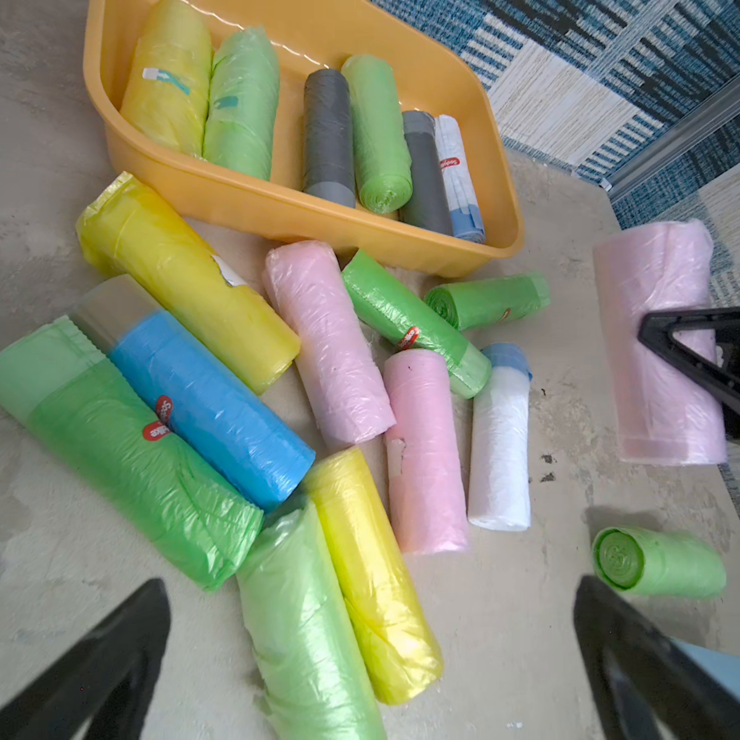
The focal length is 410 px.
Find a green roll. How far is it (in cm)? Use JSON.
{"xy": [50, 378], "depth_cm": 19.0}
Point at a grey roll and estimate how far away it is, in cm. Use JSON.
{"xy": [326, 88], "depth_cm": 35.2}
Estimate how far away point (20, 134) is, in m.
0.263
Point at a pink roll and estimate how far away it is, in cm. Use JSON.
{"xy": [428, 520], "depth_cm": 26.3}
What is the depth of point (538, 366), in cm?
44.0
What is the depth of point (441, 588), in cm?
29.7
